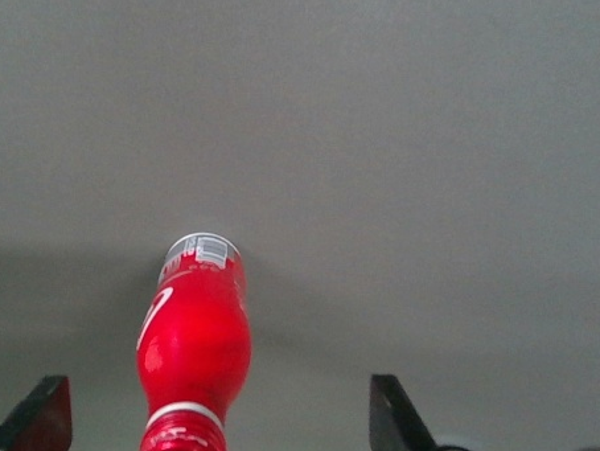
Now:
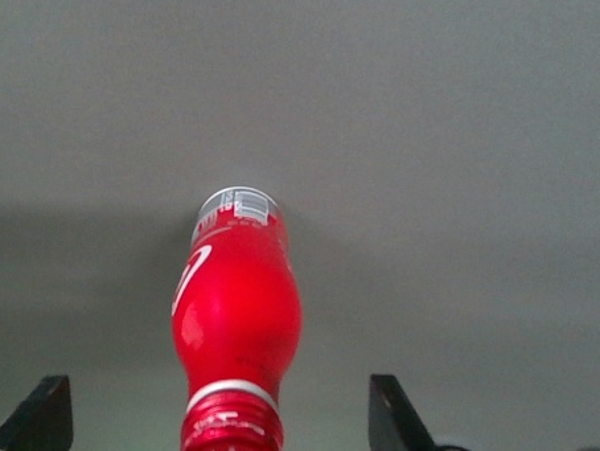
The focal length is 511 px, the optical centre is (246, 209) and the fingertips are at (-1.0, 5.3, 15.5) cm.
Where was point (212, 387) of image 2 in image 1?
[167, 408]
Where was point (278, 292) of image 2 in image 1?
[230, 328]
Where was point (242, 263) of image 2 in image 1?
[199, 303]
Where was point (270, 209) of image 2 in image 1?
[229, 254]
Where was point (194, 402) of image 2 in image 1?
[152, 421]
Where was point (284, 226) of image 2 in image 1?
[242, 268]
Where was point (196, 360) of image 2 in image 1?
[155, 385]
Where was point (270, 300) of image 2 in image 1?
[222, 335]
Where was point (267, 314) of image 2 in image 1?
[219, 346]
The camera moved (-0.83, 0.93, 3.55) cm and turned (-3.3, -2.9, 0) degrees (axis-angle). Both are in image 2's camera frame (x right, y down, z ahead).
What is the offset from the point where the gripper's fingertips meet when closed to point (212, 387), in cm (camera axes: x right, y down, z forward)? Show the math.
Same point in image 1: (167, 408)
Lens distortion: small
Without the rotation = (167, 408) rotated by (3.3, 2.9, 0) degrees = (195, 374)
Disparity in x = 195 − 212 = -17 px
Pixels from centre = 195 − 246 = -51 px
Depth = (focal length × move right − pixels from centre × move ahead) / disparity = (511 × (-0.83) − (-51) × 3.55) / (-17) = (-424.13 − (-181.05)) / (-17) = -243.08 / (-17) = 14.3 cm
Right of the camera = (x − centre x) × depth / focal length = (212 − 246) × 14.3 / 511 = -1.0 cm
Down from the camera = (y − centre y) × depth / focal length = (387 − 209) × 14.3 / 511 = 5.0 cm
Offset = (right, down, depth) − fingertips = (-1.0, 5.0, 14.3) − (-1.0, 5.3, 15.5) = (0.0, -0.3, -1.2) cm
Between the fingers? yes
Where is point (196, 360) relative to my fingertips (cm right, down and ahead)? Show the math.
Same point in image 1: (155, 385)
Lens distortion: small
Without the rotation = (155, 385) rotated by (3.3, 2.9, 0) degrees = (183, 351)
Disparity in x = 183 − 196 = -13 px
Pixels from centre = 183 − 246 = -63 px
Depth = (focal length × move right − pixels from centre × move ahead) / disparity = (511 × (-0.83) − (-63) × 3.55) / (-13) = (-424.13 − (-223.65)) / (-13) = -200.48 / (-13) = 15.4 cm
Right of the camera = (x − centre x) × depth / focal length = (196 − 246) × 15.4 / 511 = -1.5 cm
Down from the camera = (y − centre y) × depth / focal length = (360 − 209) × 15.4 / 511 = 4.6 cm
Offset = (right, down, depth) − fingertips = (-1.5, 4.6, 15.4) − (-1.0, 5.3, 15.5) = (-0.5, -0.7, -0.1) cm
Between the fingers? yes
